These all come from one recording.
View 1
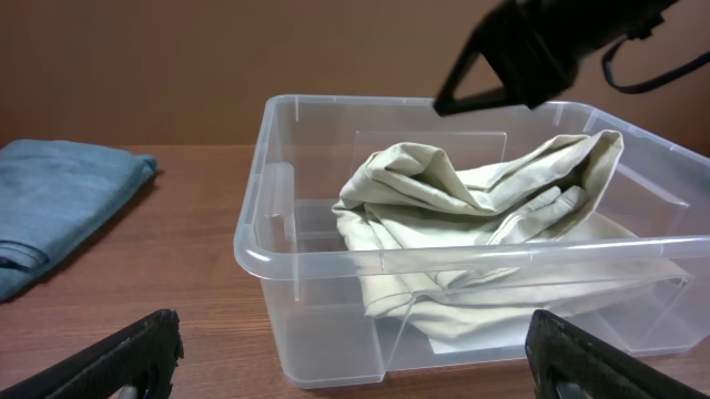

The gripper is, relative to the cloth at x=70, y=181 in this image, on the right.
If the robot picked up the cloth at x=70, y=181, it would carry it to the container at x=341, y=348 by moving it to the right in the frame.
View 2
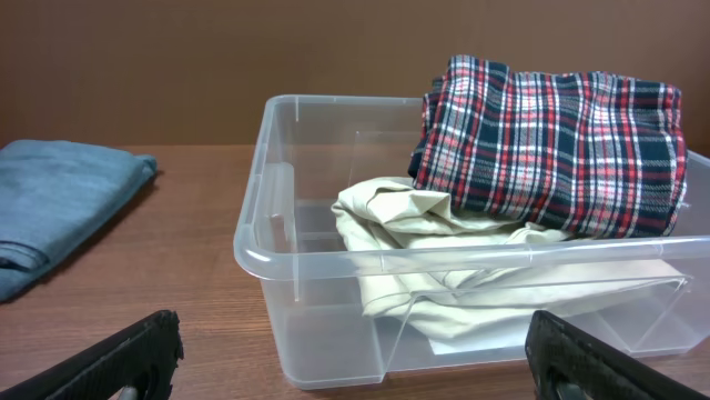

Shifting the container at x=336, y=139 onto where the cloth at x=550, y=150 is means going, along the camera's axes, 15.9 cm right, 3.6 cm down and 16.5 cm back.
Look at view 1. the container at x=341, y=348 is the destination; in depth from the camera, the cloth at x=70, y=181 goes closer
